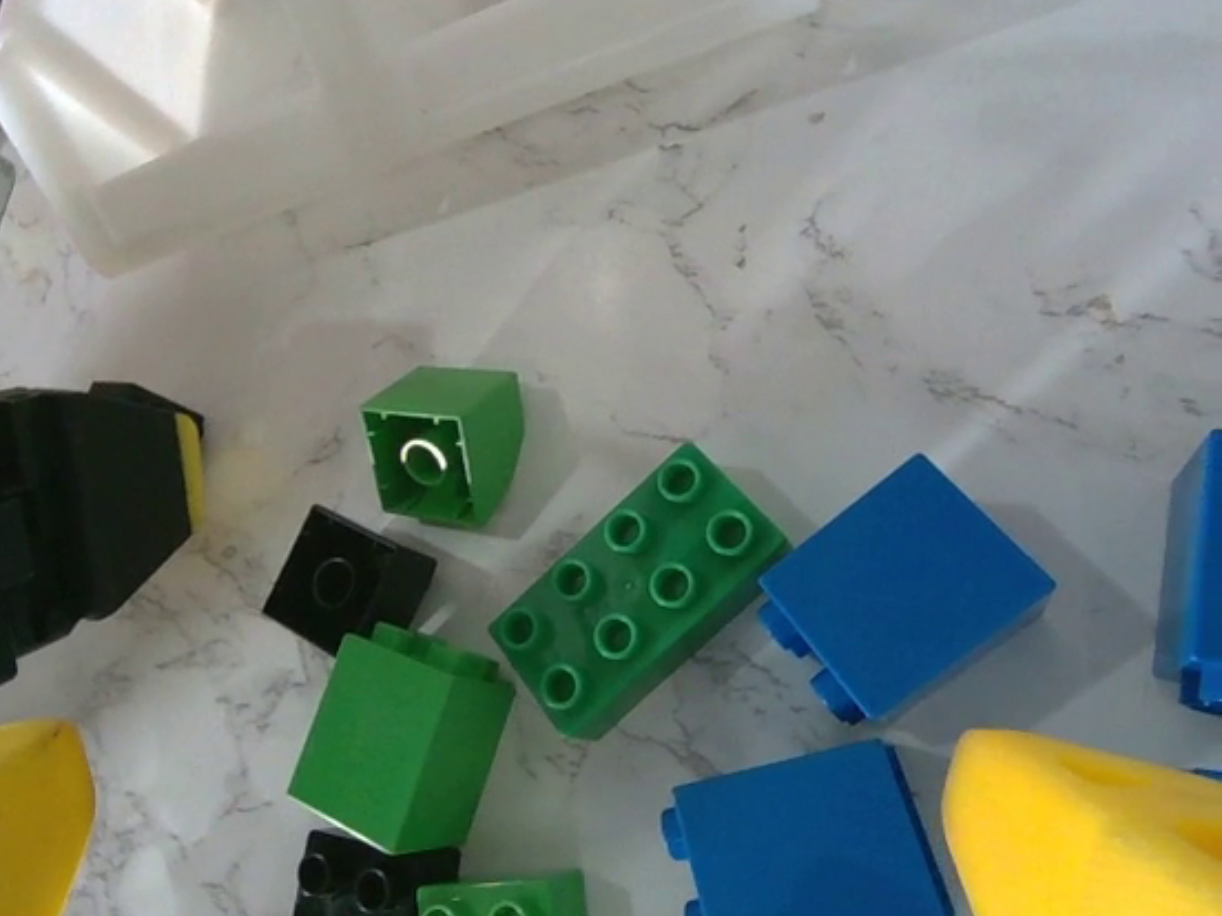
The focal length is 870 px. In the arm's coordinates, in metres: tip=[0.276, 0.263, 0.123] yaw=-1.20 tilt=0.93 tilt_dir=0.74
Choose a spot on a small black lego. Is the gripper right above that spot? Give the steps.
Small black lego: pixel (350, 576)
Going straight down, the gripper lands at: (709, 789)
Gap right in the picture ≈ -0.090 m
Gap up in the picture ≈ 0.051 m
Picture right, in the arm's axes = (cos(yaw), sin(yaw)) = (cos(-1.20), sin(-1.20)) = (0.362, -0.932)
Picture up, in the arm's axes = (-sin(yaw), cos(yaw)) = (0.932, 0.362)
Move = gap right × picture right + gap up × picture up = -0.090 × (0.362, -0.932) + 0.051 × (0.932, 0.362) = (0.015, 0.102) m
Target = tip + move = (0.276, 0.263) + (0.015, 0.102) = (0.291, 0.365) m
Distance to move = √(0.015² + 0.102²) = 0.103 m
Lined up (within 0.02 m)? 0.103 ≥ 0.02, so no
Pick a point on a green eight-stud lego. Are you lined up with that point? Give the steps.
Green eight-stud lego: pixel (636, 585)
Going straight down, the gripper lands at: (709, 789)
Gap right in the picture ≈ -0.016 m
Gap up in the picture ≈ 0.042 m
Picture right, in the arm's axes = (cos(yaw), sin(yaw)) = (cos(-1.20), sin(-1.20)) = (0.362, -0.932)
Picture up, in the arm's axes = (-sin(yaw), cos(yaw)) = (0.932, 0.362)
Move = gap right × picture right + gap up × picture up = -0.016 × (0.362, -0.932) + 0.042 × (0.932, 0.362) = (0.033, 0.030) m
Target = tip + move = (0.276, 0.263) + (0.033, 0.030) = (0.309, 0.293) m
Distance to move = √(0.033² + 0.030²) = 0.045 m
Lined up (within 0.02 m)? 0.045 ≥ 0.02, so no
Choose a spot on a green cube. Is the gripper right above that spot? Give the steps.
Green cube: pixel (408, 733)
Going straight down, the gripper lands at: (709, 789)
Gap right in the picture ≈ -0.065 m
Gap up in the picture ≈ 0.012 m
Picture right, in the arm's axes = (cos(yaw), sin(yaw)) = (cos(-1.20), sin(-1.20)) = (0.362, -0.932)
Picture up, in the arm's axes = (-sin(yaw), cos(yaw)) = (0.932, 0.362)
Move = gap right × picture right + gap up × picture up = -0.065 × (0.362, -0.932) + 0.012 × (0.932, 0.362) = (-0.012, 0.065) m
Target = tip + move = (0.276, 0.263) + (-0.012, 0.065) = (0.264, 0.328) m
Distance to move = √((-0.012)² + 0.065²) = 0.066 m
Lined up (within 0.02 m)? 0.066 ≥ 0.02, so no
